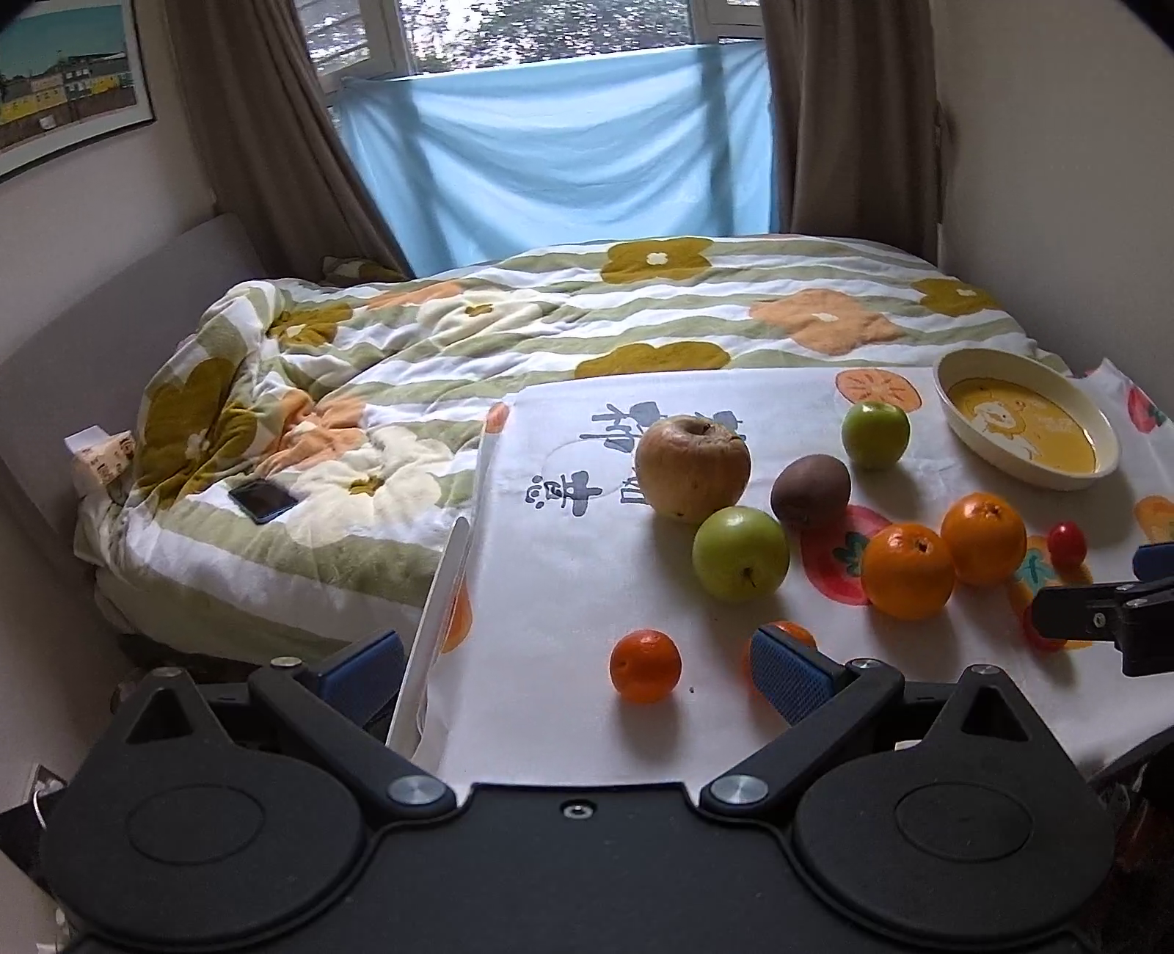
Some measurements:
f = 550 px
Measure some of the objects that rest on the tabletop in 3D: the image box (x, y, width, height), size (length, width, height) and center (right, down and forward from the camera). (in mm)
- large orange: [861, 523, 94, 98]; [53, 44, 45]; [180, 58, 270] mm
- large orange: [609, 629, 73, 75]; [34, 28, 31]; [30, 98, 262] mm
- green apple: [692, 506, 98, 96]; [51, 40, 46]; [86, 50, 297] mm

